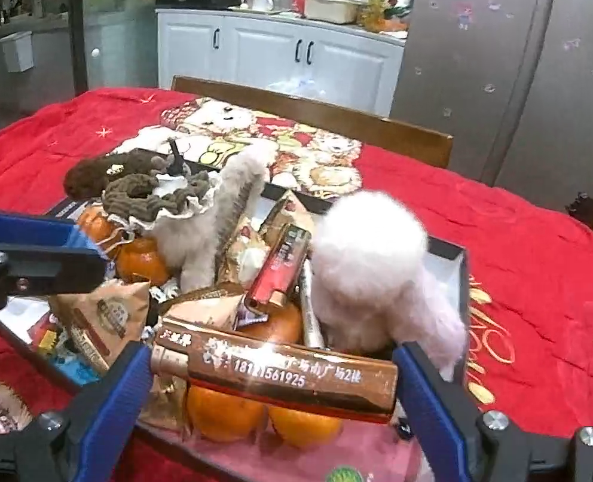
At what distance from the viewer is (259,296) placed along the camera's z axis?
0.179 m

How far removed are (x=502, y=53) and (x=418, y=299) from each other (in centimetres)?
113.0

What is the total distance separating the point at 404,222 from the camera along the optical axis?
0.532 feet

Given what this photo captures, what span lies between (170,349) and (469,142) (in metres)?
1.252

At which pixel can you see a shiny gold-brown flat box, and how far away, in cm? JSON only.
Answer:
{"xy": [278, 372], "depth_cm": 10.6}

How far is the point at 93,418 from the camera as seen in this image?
70mm

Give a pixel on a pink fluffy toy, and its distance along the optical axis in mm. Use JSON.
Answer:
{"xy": [373, 261], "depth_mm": 158}

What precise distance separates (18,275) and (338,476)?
0.563 ft

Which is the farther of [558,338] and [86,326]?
[558,338]

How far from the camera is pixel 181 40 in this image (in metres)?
1.659

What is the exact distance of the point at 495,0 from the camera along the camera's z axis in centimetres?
81.3

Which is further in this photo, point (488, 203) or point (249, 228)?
point (488, 203)

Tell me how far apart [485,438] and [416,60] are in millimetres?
1218

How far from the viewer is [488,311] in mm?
264

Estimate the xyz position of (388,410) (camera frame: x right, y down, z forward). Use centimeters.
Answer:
(2.9, 5.1, 10.1)

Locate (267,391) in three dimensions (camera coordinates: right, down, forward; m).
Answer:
(-0.008, 0.045, 0.104)

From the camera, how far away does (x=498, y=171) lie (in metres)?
1.132

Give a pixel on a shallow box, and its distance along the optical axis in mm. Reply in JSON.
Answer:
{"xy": [448, 261], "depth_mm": 275}

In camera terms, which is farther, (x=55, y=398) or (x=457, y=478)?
(x=55, y=398)

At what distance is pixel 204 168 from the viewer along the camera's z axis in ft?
1.036
